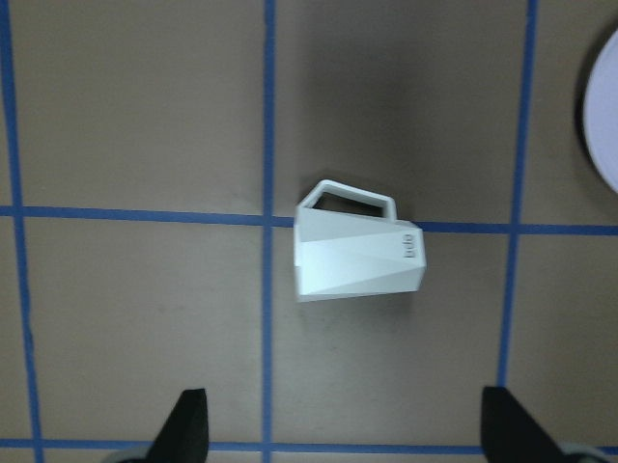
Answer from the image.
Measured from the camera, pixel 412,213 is 42.7 centimeters away.
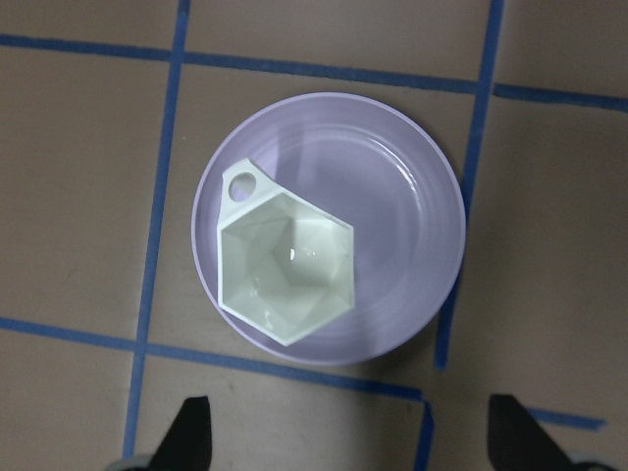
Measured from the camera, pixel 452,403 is 34.5 centimeters away.
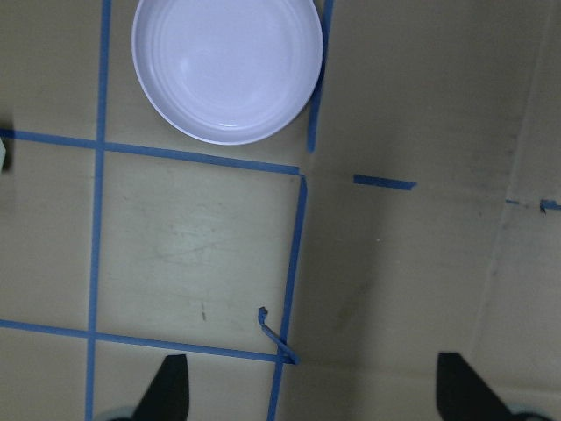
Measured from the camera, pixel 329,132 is 46.2 centimeters away.
